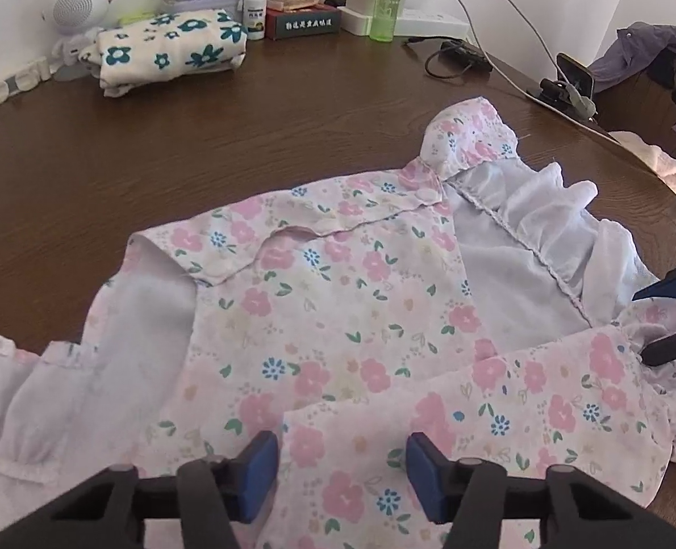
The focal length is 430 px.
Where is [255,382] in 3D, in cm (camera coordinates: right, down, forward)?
(-3.5, 4.5, 17.2)

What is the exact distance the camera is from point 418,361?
190mm

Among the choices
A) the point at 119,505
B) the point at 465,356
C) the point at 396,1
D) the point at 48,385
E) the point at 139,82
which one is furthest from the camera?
the point at 396,1

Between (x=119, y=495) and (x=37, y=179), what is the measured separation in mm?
297

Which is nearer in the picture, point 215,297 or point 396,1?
point 215,297

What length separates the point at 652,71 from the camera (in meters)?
0.65

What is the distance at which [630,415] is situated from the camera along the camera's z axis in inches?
7.03

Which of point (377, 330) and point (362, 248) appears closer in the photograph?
point (377, 330)

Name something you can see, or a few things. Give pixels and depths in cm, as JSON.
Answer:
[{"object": "green bottle", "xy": [383, 5], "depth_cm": 49.2}, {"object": "floral dress", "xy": [320, 323], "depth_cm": 19.3}, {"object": "round brown worktop", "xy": [172, 147], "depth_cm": 29.5}]

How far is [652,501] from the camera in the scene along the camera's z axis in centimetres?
15.6

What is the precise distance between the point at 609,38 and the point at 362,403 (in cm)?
134.0

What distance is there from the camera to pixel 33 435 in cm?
13.5

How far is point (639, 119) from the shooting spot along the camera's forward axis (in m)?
0.69

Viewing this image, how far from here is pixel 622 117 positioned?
2.359ft

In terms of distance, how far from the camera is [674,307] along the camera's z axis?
21.3cm

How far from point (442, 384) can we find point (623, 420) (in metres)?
0.11

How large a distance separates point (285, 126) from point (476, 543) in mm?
323

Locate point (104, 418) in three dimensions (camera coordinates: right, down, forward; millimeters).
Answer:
(-99, 57, 152)
